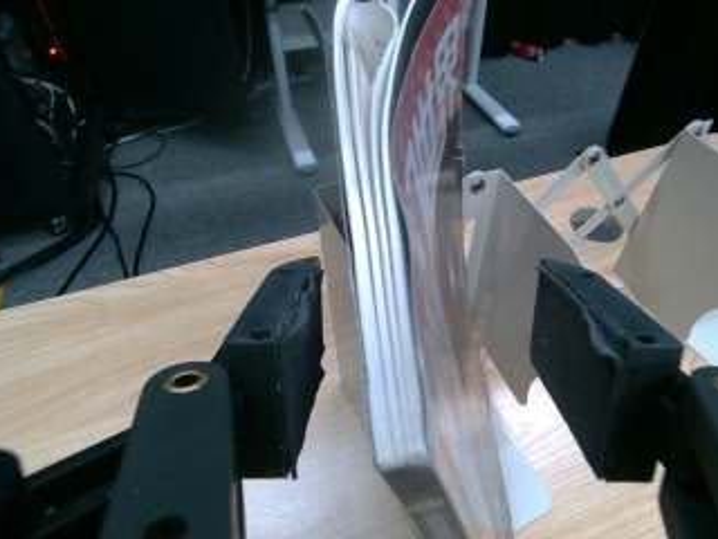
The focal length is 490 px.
### Which of these two is further from the camera: pixel (79, 409), pixel (137, 61)?
(A) pixel (137, 61) (B) pixel (79, 409)
(A)

### Depth of pixel (270, 513) from the viewer?
(A) 29 centimeters (B) 50 centimeters
(A)

### Which sits closer to the camera, pixel (102, 272) or pixel (404, 293), in this frame?
(A) pixel (404, 293) (B) pixel (102, 272)
(A)

### Measure how far pixel (270, 513) and pixel (404, 293) are from each other.
(A) 12 centimeters (B) 18 centimeters (C) 27 centimeters
(C)

### At what distance from the camera does pixel (3, 427) appear?
(A) 34 centimeters (B) 24 centimeters
(A)

### Depth to pixel (553, 124), please.
(A) 177 centimeters (B) 279 centimeters (C) 113 centimeters (D) 72 centimeters
(A)

### Find the distance between pixel (3, 427) and pixel (102, 272).
(A) 208 centimeters (B) 107 centimeters
(B)

### For the log: distance between pixel (553, 124) and pixel (79, 409)?
(A) 181 centimeters (B) 111 centimeters
(A)

